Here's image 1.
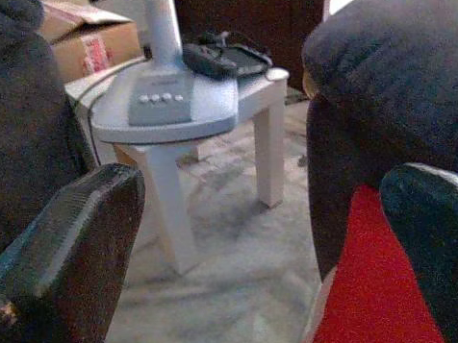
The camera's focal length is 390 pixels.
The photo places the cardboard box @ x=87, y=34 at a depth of 86.3 cm.
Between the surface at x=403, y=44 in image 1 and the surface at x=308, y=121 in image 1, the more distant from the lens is the surface at x=308, y=121 in image 1.
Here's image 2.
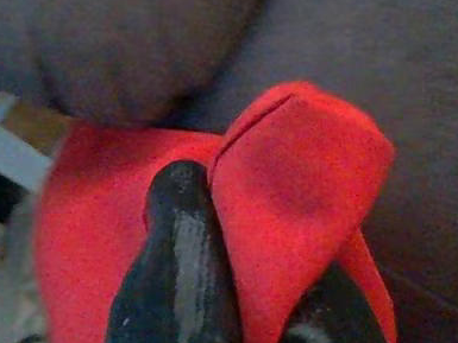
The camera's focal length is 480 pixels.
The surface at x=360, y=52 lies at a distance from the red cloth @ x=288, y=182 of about 15.2 cm.
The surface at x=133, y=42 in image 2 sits 23.1 cm from the camera.
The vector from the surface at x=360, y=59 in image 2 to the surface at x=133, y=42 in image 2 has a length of 10.5 cm.
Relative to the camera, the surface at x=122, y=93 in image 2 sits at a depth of 24.3 cm.
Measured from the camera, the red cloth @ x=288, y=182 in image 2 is 6.6 cm away.
